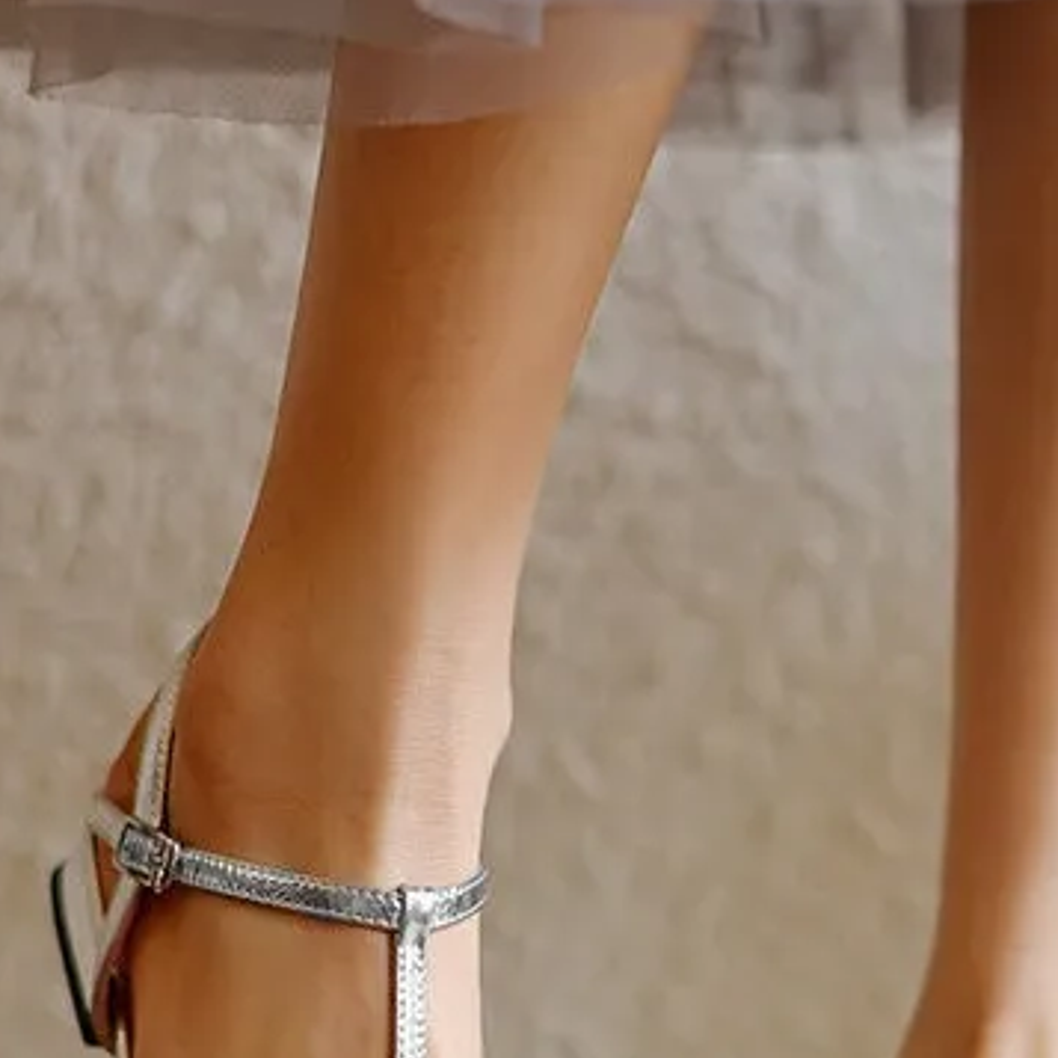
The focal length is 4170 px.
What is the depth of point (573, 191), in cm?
79.3
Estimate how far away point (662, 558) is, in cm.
121.1
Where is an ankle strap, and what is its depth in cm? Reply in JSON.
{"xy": [271, 881], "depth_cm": 83.3}
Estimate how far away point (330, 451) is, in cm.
81.9
